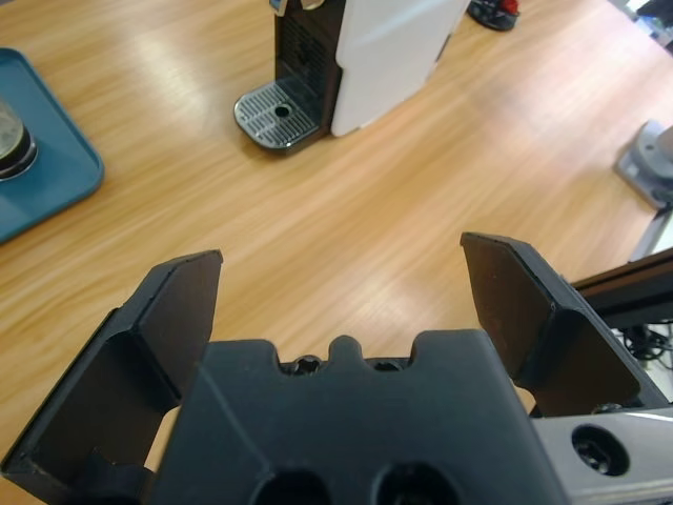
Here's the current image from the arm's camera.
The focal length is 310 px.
Q: distance camera the tray seen at (46, 179)
I need it in cm. Digits only.
A: 30.6
Q: Less than 70 centimeters from the camera: is that where the surface at (212, 222) is?
A: Yep.
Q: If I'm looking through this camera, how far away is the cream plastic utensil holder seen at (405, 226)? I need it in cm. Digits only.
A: Not in the image.
Q: Where along the depth axis is the surface at (618, 455), counting from the camera? I need it in cm. Digits only.
A: 4.7
